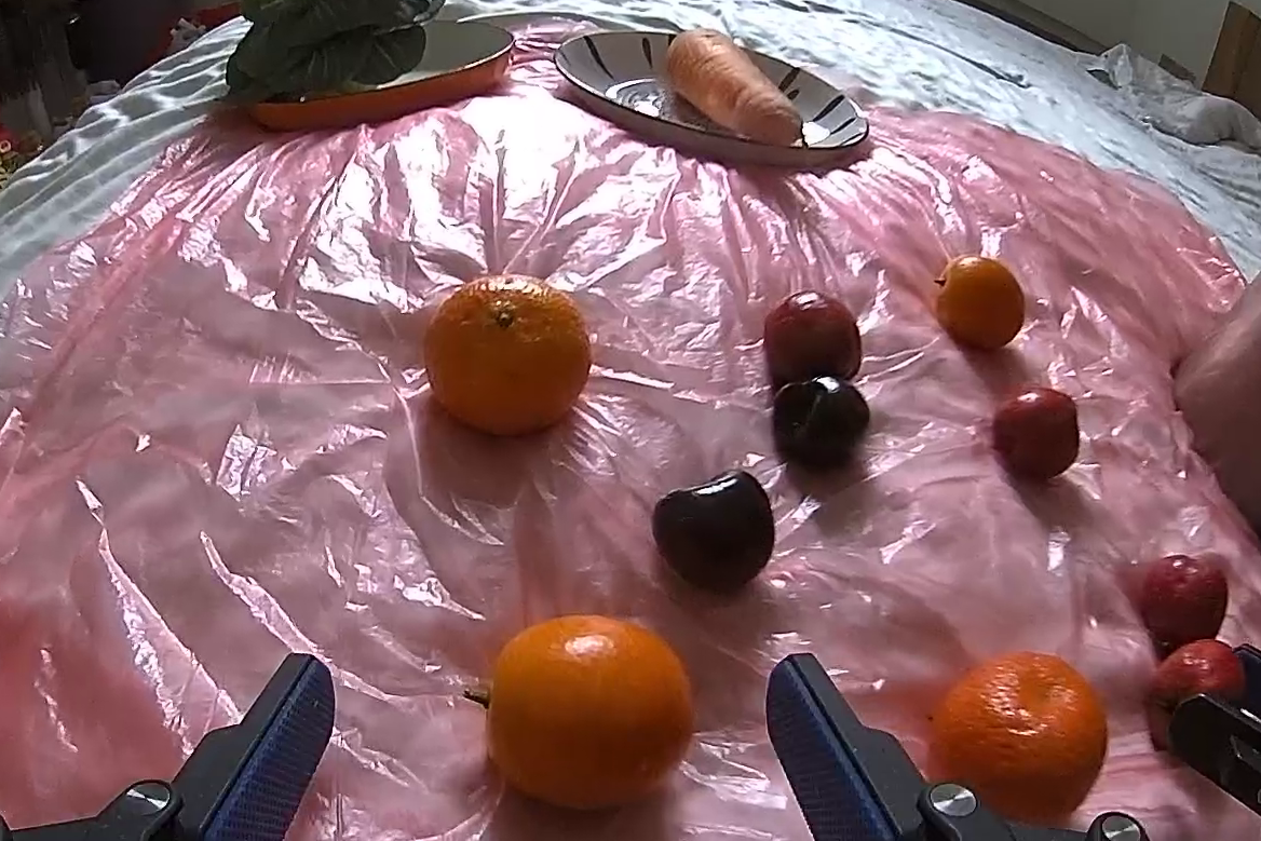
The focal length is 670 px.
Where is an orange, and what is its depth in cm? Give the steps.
Position in the image: (507, 343)
Opposite edges: (424, 355), (590, 355)
Apparent span = 590 - 424 = 166 px
Physical span ~ 4.3 cm
Depth = focal length * physical span / apparent span = 670 * 4.3 / 166 = 17.4 cm
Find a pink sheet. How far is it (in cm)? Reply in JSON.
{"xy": [195, 465], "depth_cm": 15.6}
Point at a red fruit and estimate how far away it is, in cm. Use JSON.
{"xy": [808, 329], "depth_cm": 18.3}
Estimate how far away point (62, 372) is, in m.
0.171
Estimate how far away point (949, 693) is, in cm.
12.4
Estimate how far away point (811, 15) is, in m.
0.539
